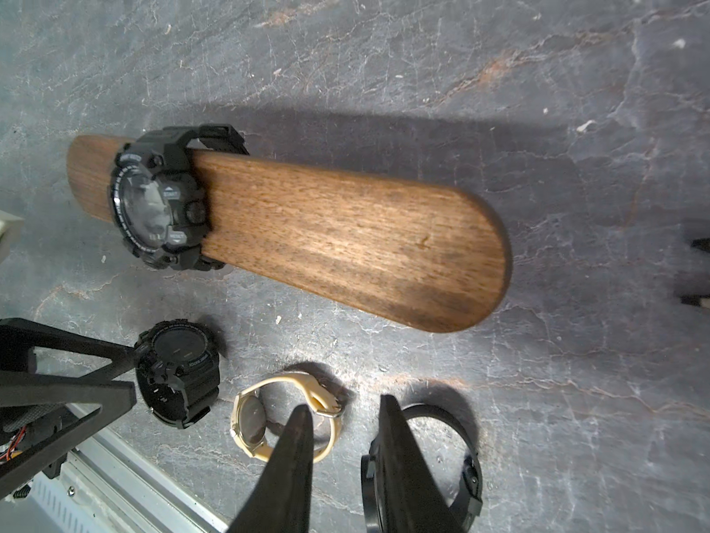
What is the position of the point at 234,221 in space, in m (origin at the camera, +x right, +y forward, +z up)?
(-0.057, 0.136, 0.020)

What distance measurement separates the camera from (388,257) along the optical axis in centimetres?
11.0

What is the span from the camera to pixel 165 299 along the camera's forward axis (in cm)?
26.9

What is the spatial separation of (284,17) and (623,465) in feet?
1.101

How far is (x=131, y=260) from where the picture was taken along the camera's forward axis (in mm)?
287

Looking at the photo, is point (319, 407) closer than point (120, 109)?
Yes

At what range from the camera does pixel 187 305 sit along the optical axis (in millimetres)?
259

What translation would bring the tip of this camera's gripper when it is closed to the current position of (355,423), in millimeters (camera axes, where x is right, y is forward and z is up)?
(4, 107, -50)

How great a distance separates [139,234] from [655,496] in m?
0.273

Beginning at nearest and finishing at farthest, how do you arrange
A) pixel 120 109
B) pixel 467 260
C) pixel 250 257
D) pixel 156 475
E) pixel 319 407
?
pixel 467 260 → pixel 250 257 → pixel 319 407 → pixel 156 475 → pixel 120 109

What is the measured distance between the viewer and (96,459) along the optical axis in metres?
0.305

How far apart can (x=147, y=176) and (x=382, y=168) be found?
5.24 inches

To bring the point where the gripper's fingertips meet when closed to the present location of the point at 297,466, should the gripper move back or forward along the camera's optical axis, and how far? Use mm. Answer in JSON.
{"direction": "back", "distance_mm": 20}

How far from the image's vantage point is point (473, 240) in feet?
0.319

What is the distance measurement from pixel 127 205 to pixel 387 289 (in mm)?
132

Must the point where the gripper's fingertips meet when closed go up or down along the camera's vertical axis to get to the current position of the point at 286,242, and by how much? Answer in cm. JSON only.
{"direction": "up", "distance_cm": 5.8}

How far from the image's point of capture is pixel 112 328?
0.296 m

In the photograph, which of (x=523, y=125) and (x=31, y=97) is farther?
(x=31, y=97)

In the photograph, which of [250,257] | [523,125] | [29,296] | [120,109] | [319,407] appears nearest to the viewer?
[250,257]

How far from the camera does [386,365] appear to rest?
0.196 m

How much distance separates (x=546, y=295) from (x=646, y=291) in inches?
1.60

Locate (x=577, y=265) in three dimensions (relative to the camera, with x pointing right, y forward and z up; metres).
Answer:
(0.115, 0.161, 0.001)

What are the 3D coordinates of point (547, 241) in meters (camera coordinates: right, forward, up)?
(0.103, 0.165, 0.013)

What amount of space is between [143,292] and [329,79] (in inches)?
9.79

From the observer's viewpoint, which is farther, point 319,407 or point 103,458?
point 103,458

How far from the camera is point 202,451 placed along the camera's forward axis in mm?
252

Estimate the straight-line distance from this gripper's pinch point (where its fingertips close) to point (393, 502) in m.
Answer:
0.029
